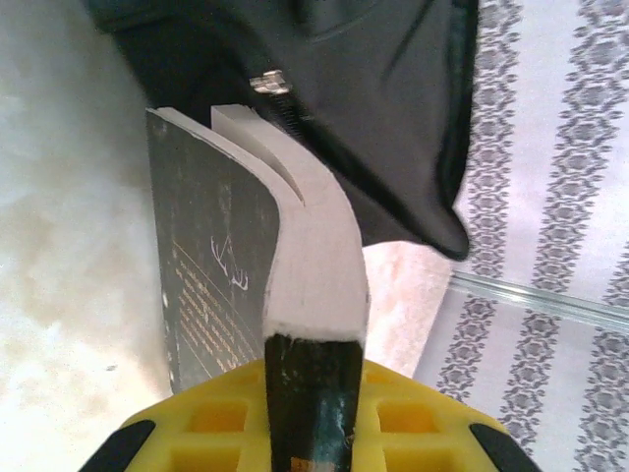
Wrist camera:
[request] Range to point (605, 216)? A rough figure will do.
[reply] approx. 66 cm
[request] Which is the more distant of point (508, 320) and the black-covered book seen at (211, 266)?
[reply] point (508, 320)
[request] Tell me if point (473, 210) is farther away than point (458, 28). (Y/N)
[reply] Y
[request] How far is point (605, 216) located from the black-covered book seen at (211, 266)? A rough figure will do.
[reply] approx. 76 cm
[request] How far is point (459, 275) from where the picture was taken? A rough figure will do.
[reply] approx. 98 cm
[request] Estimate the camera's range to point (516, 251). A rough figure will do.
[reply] approx. 83 cm
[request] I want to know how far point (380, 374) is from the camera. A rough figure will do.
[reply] approx. 8 cm
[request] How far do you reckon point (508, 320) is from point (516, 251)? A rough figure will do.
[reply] approx. 18 cm
